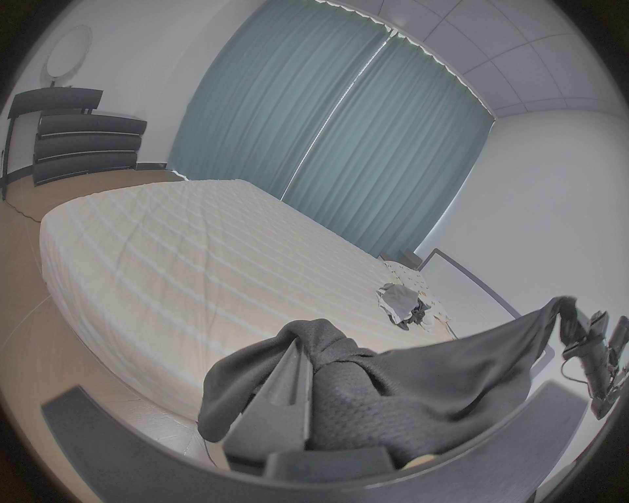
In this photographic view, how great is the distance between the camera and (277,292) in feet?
1.580

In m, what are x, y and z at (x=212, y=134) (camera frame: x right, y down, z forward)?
(-1.155, -1.337, 1.522)

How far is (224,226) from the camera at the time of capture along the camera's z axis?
0.603m

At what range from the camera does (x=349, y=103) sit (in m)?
1.374

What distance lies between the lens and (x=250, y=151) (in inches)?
63.44

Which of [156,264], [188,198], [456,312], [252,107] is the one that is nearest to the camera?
[156,264]

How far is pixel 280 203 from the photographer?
142.1cm

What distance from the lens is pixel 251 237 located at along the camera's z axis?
2.161ft

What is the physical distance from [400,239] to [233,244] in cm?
191.5

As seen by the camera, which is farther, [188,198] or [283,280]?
[188,198]

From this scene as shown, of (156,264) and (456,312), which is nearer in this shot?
(156,264)

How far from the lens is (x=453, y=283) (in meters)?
1.200

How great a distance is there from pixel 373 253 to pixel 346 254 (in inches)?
37.47

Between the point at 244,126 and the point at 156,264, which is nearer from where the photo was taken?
the point at 156,264

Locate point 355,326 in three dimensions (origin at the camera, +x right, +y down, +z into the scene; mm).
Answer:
(141, 255, 538)

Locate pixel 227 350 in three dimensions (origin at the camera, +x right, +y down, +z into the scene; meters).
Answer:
(-0.158, 0.181, 0.265)

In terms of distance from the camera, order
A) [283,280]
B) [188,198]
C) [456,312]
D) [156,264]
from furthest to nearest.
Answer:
[456,312] > [188,198] > [283,280] > [156,264]

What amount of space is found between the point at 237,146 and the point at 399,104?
1.805 metres

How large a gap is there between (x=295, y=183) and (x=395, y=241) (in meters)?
1.351

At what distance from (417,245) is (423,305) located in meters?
1.322

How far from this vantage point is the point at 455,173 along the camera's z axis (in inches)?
61.26

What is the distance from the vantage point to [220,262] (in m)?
0.443

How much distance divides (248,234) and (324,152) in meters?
1.383
